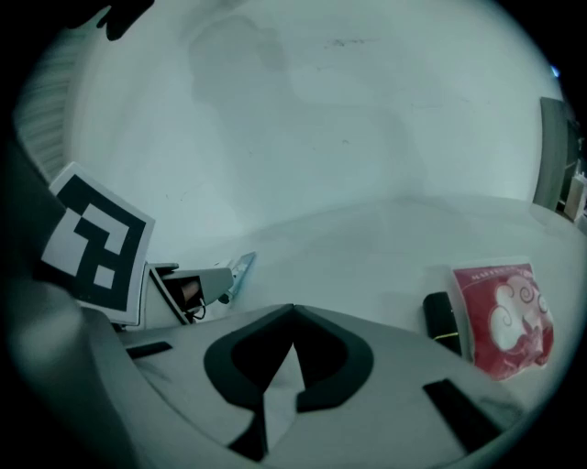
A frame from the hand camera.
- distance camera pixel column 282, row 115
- Maybe 20.5 cm.
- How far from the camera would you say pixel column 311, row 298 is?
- That's 14.8 cm.
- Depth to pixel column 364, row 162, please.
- 22.8 cm from the camera.
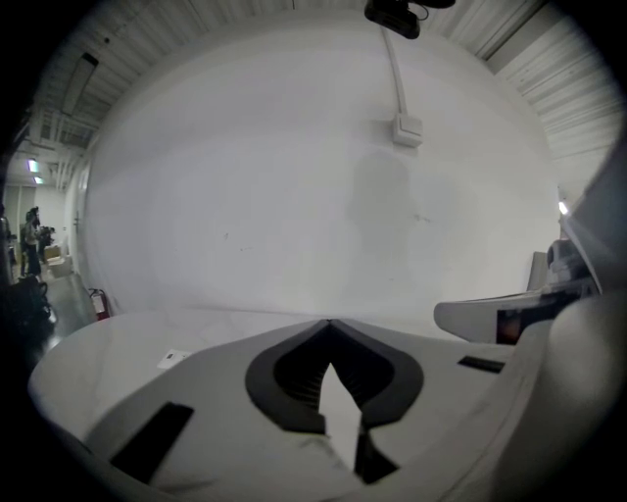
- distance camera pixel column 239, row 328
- Maybe 30.6 cm.
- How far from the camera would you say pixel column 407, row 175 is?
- That's 37.1 cm.
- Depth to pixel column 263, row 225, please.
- 39.0 cm from the camera.
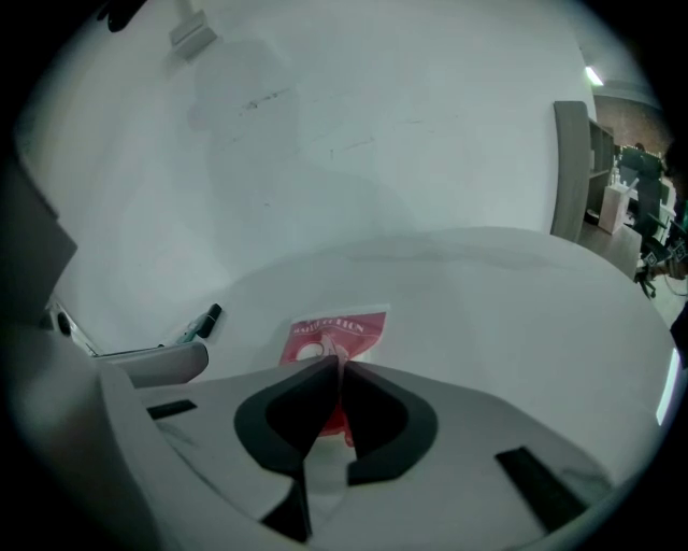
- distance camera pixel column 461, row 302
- Maybe 12.9 cm.
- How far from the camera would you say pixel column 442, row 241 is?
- That's 21.2 cm.
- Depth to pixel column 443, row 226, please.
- 33.1 cm from the camera.
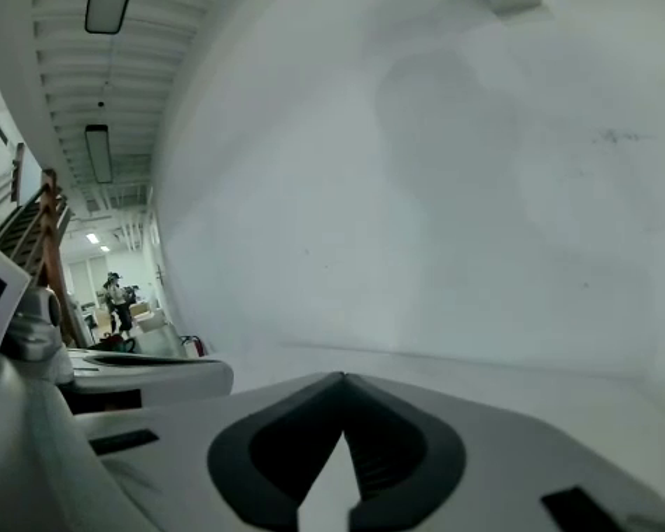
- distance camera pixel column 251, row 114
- Maybe 52.3 cm.
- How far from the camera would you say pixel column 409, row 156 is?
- That's 29.1 cm.
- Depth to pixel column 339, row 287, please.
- 43.4 cm from the camera.
